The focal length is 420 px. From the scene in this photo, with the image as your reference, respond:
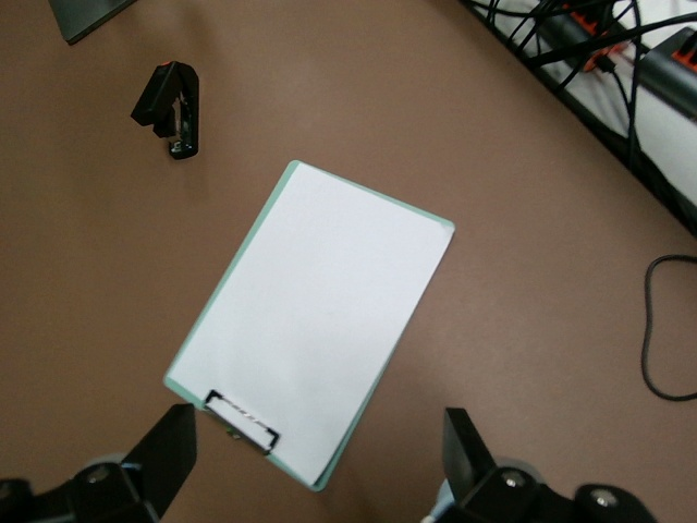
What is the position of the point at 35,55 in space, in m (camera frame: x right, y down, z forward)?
(-0.545, -0.360, 0.722)

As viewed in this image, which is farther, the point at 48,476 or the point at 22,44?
the point at 22,44

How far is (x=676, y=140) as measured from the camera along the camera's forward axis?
0.428 metres

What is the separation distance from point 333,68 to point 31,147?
0.498 m

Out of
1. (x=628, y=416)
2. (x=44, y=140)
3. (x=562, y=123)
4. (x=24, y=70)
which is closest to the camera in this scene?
(x=628, y=416)

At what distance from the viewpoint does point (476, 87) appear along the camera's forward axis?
495 millimetres

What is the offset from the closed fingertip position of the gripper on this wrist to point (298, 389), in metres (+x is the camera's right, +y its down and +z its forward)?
(-0.044, 0.073, 0.278)

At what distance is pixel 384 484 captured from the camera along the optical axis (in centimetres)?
39.8

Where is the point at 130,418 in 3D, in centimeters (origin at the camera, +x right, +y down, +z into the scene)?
(-25.5, 18.0, 48.3)

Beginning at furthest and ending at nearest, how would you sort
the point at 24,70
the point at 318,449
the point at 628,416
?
the point at 24,70 > the point at 318,449 > the point at 628,416

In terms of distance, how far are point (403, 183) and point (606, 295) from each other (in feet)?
0.771

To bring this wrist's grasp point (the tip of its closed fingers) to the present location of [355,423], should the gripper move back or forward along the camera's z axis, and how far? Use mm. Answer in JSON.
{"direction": "forward", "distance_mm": 255}

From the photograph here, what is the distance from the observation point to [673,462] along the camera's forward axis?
348 millimetres

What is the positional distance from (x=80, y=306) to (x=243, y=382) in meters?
0.264

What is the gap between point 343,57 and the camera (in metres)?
0.556

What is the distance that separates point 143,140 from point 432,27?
428mm

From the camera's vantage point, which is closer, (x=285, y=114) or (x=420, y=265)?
(x=420, y=265)

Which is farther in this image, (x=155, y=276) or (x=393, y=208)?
(x=155, y=276)

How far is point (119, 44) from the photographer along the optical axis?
0.677m

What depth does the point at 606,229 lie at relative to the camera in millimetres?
414

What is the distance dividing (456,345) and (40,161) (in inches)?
26.35

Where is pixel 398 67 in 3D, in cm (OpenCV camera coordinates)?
(5.9, -24.8, 53.0)

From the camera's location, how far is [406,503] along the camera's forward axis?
0.388 m

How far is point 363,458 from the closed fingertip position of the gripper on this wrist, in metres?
0.279

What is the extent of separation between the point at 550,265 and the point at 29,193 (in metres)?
0.723

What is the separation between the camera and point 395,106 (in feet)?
1.688

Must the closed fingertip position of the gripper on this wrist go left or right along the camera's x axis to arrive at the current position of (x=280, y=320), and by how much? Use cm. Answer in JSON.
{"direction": "left", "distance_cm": 6.8}
